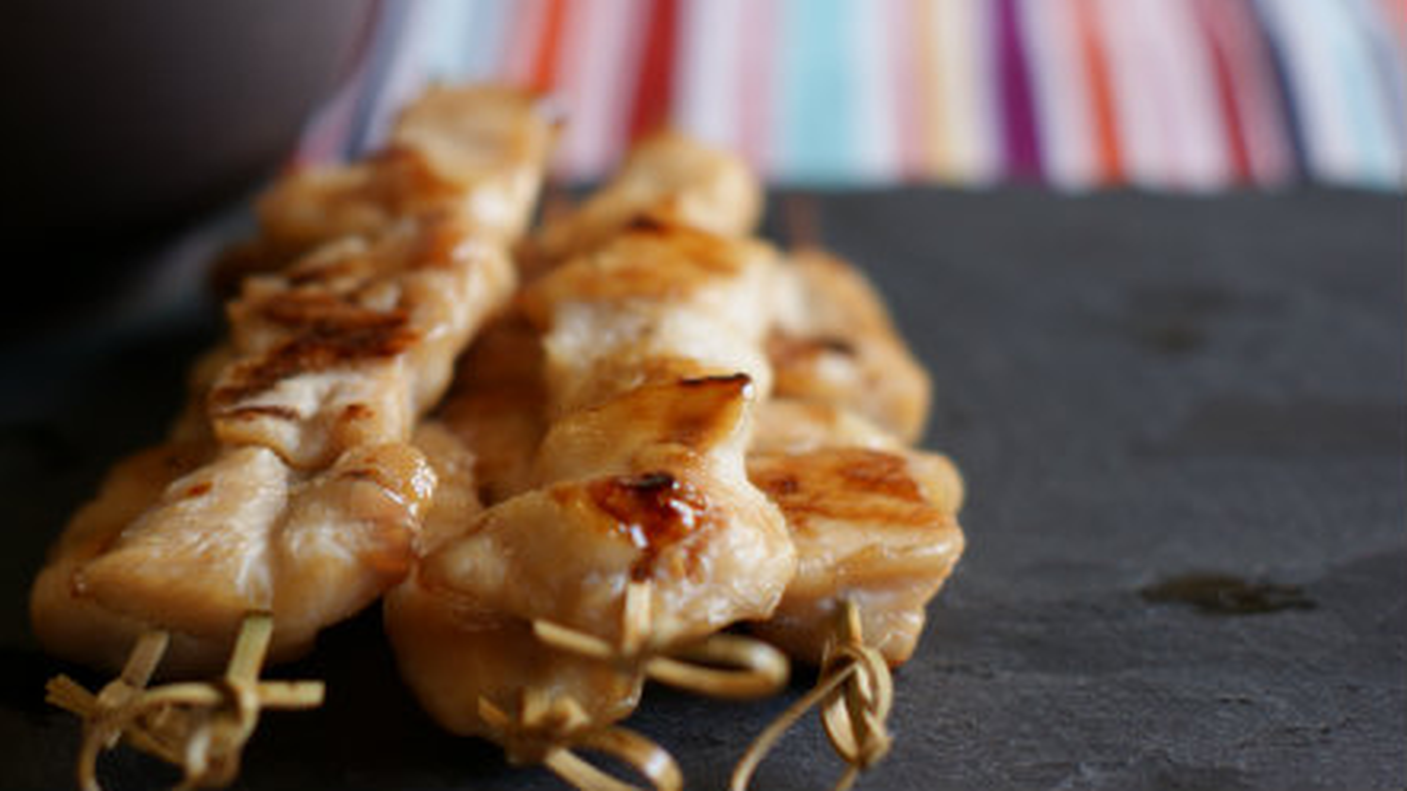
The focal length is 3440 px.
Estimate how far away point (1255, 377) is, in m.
0.41
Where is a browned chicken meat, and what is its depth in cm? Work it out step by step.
Location: (598, 467)
Endpoints: (502, 741), (706, 173)
Size in pixels = √((706 - 502)² + (741 - 173)²) = 604 px
True size ≈ 5.9 cm
Depth = focal length · true size / size in pixels = 3440 · 5.9 / 604 = 33.6 cm
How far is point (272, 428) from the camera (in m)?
0.35
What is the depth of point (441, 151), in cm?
41.1
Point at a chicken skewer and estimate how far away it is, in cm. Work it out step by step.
Location: (853, 467)
Endpoints: (827, 253), (891, 661)
Size in pixels = √((891 - 827)² + (661 - 253)²) = 413 px
True size ≈ 4.3 cm
Depth = focal length · true size / size in pixels = 3440 · 4.3 / 413 = 35.8 cm
